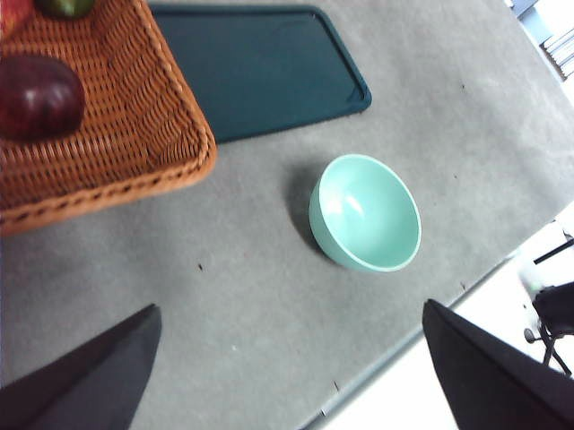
Operator: If I want the fingers aimed exactly at the dark flat tray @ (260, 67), how do I shift them without going forward, in meters?
Robot: Left by 0.039 metres; up by 0.067 metres.
Operator: Side of the plum with respect to the end effector: left or right?
Robot: Left.
Operator: Relative to my gripper, is the empty teal bowl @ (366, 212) on the left or the right?
Robot: Right.
Operator: In this wrist-cam shot, should you move up or down to point straight at the plum?
Robot: Up.
Operator: Distance from the jaw tips to the plum along the approach axis, in meters?
Robot: Around 0.173 metres.
Operator: How far does the arm still need to advance before the fingertips are even with the empty teal bowl, in meters?
Robot: Around 0.317 metres.
